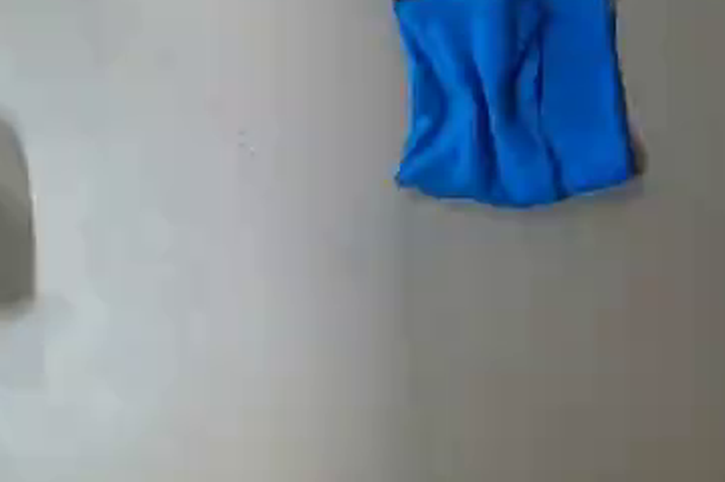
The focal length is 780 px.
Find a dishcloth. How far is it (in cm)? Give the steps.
Position in the image: (518, 93)
Endpoints: (406, 73), (617, 52)
Span in pixels = sqrt((617 - 406)**2 + (73 - 52)**2) = 212 px
Physical span ~ 14.5 cm
Distance = focal length * physical span / span in pixels = 780 * 14.5 / 212 = 53.3 cm
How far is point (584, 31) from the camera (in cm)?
53.1
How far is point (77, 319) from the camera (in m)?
0.60
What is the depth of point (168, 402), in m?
0.61
